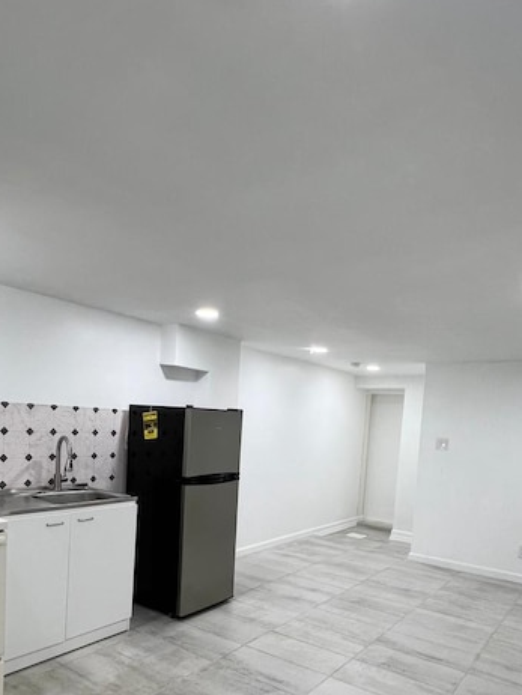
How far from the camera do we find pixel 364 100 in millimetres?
1341

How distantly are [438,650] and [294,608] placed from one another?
1116 mm

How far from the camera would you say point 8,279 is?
10.4 ft

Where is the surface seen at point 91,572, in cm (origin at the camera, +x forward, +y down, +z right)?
(288, 137, -103)

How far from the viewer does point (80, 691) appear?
7.63 feet

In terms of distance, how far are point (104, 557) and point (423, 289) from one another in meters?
2.41

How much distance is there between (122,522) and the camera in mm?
3123

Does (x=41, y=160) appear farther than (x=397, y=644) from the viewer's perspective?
No

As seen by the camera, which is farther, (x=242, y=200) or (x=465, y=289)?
(x=465, y=289)

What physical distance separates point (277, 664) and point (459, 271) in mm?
2365

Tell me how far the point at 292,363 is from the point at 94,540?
3.60m

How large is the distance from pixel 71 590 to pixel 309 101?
2.71m

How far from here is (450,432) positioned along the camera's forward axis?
555 cm

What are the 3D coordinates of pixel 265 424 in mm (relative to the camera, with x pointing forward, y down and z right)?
(5657, 907, 45)

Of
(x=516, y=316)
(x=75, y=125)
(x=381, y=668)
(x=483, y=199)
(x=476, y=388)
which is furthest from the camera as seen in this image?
(x=476, y=388)

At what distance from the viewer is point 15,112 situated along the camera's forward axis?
147 cm

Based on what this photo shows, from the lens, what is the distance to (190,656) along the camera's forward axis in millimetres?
2794

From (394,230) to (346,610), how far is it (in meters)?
3.04

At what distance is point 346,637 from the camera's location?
326cm

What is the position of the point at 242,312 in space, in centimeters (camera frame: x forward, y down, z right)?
(373, -19, -13)

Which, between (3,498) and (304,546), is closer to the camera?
(3,498)

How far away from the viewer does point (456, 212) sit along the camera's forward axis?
1.90 metres

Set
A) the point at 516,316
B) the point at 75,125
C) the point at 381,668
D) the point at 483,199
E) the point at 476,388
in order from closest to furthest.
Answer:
1. the point at 75,125
2. the point at 483,199
3. the point at 381,668
4. the point at 516,316
5. the point at 476,388
